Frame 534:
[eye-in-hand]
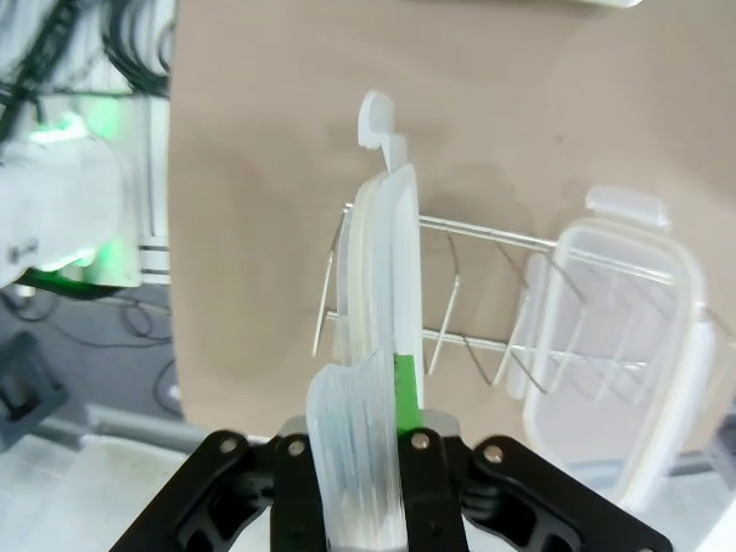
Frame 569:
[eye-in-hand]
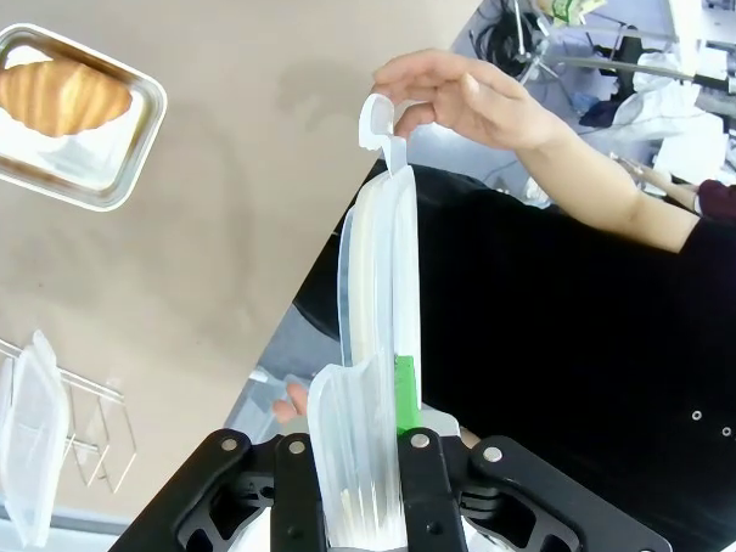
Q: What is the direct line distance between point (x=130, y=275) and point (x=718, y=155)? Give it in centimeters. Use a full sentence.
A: The 3D distance between point (x=130, y=275) and point (x=718, y=155) comes to 355.7 centimetres.
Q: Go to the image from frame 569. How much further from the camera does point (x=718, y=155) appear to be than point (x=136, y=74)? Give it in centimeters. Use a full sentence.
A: The distance from the camera to point (x=718, y=155) exceeds that to point (x=136, y=74) by 209.9 centimetres.
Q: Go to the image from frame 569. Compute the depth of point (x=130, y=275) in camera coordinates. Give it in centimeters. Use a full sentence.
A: Point (x=130, y=275) has a depth from the camera of 43.1 centimetres.
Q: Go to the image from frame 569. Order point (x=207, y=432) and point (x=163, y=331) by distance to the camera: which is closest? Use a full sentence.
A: Looking at point (x=207, y=432) and point (x=163, y=331), what sits nearer the lens is point (x=163, y=331).
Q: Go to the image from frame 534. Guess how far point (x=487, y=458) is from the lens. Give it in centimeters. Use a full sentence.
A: The distance from the camera to point (x=487, y=458) is 9.6 centimetres.
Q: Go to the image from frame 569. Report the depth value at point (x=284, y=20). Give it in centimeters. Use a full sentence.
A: The z-distance from the camera to point (x=284, y=20) is 43.5 centimetres.
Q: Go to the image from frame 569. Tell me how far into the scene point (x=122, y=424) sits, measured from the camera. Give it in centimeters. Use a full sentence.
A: The distance from the camera to point (x=122, y=424) is 47.2 centimetres.
